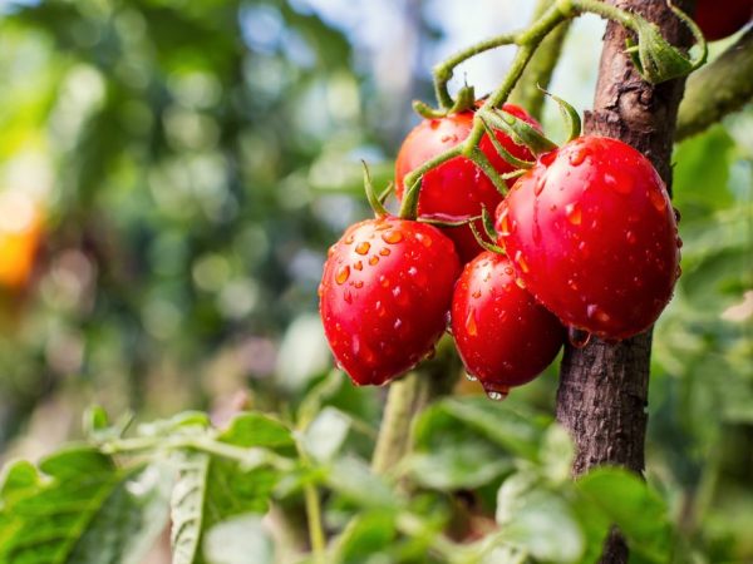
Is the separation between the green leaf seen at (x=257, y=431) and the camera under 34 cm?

no

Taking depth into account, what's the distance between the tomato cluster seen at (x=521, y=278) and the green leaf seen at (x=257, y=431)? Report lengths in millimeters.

96 mm

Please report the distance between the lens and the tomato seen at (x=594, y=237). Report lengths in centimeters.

40.7 cm

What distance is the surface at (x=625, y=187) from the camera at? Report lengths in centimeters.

40.4 cm

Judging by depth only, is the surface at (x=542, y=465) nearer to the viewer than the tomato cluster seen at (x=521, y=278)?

yes

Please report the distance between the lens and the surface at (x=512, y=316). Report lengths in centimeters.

43.5 cm

